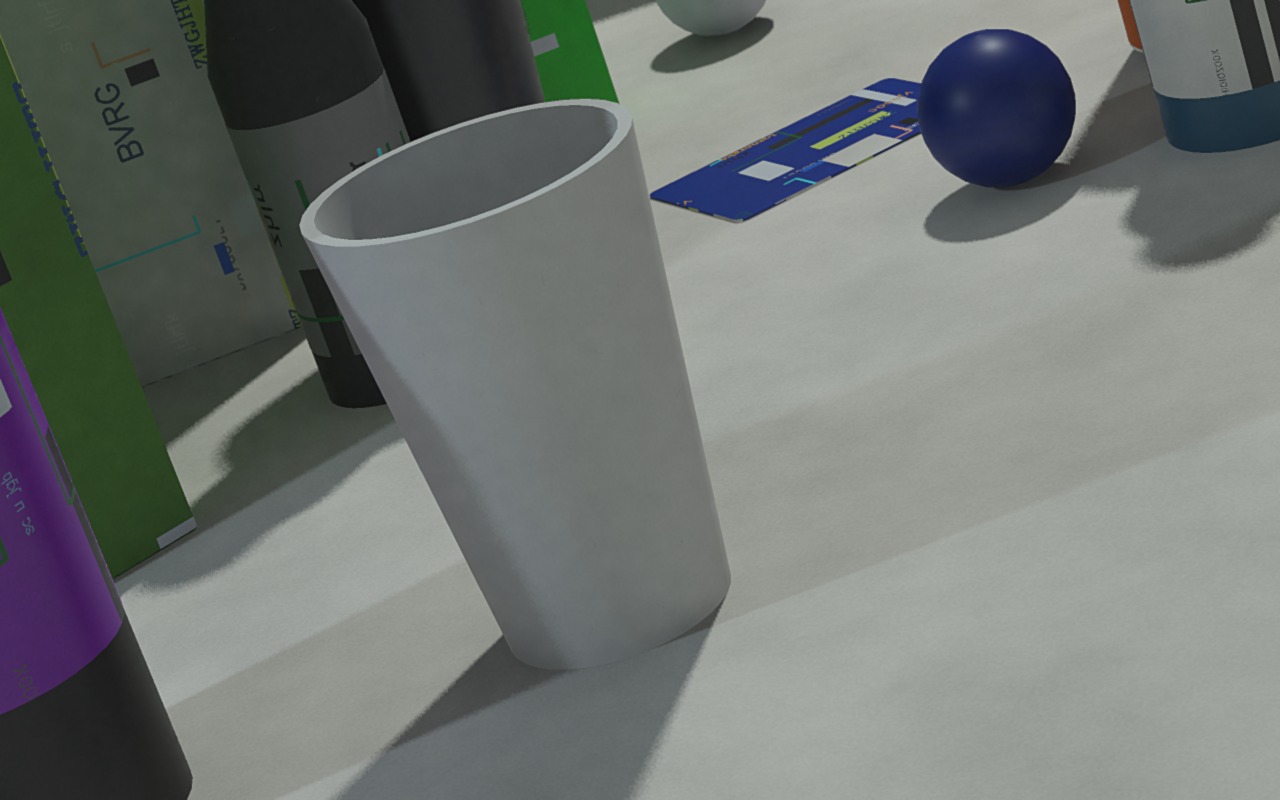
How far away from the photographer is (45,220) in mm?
788

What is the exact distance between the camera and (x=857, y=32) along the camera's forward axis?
1.038 meters

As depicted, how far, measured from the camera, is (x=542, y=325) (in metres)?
0.647

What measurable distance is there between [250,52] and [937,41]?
255mm

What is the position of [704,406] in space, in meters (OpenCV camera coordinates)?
(0.015, 0.002, 0.793)

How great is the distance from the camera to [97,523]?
2.641 feet

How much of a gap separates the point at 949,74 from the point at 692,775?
0.279 m

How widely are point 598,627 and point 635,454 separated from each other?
38mm

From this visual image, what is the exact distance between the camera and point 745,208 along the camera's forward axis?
914 millimetres

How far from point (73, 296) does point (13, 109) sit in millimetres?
47

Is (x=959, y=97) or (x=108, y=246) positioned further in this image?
(x=108, y=246)

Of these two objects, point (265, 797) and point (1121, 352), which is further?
point (1121, 352)

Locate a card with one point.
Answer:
(800, 154)

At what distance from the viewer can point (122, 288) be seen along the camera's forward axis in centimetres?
92.7

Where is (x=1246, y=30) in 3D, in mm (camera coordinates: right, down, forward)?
(150, -91, 825)

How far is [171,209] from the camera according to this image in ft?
3.030

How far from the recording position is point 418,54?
2.863ft

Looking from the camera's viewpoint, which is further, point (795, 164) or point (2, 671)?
point (795, 164)
